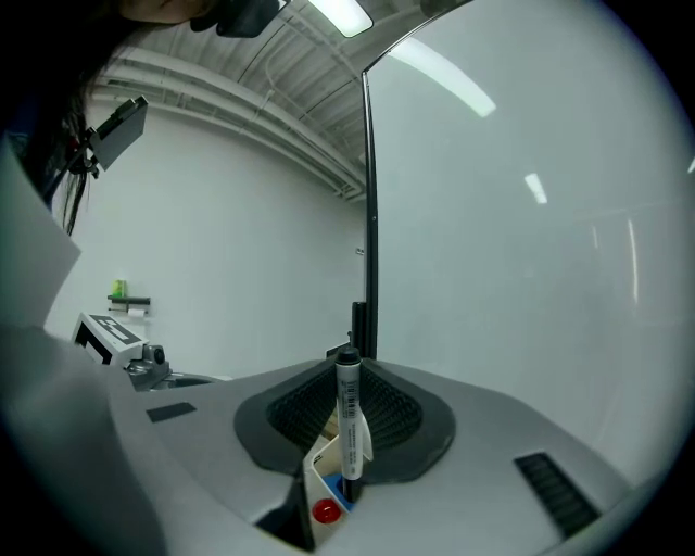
[request] Checking: how far is the surface at (417,163) from my camera right now? Tell me briefly.
[reply] Its depth is about 171 millimeters.
[request] distance the surface at (406,173) and the surface at (323,344)
Tell me briefly.
[reply] Somewhere around 1947 millimeters.
[request] How far off is the surface at (406,173) from whoever took this picture? Tell me briefly.
[reply] Roughly 185 millimeters from the viewpoint.
[request] Depth check: which is nearer the camera, the surface at (250,270) or the surface at (323,344)? Tell me briefly.
[reply] The closer one is the surface at (250,270).
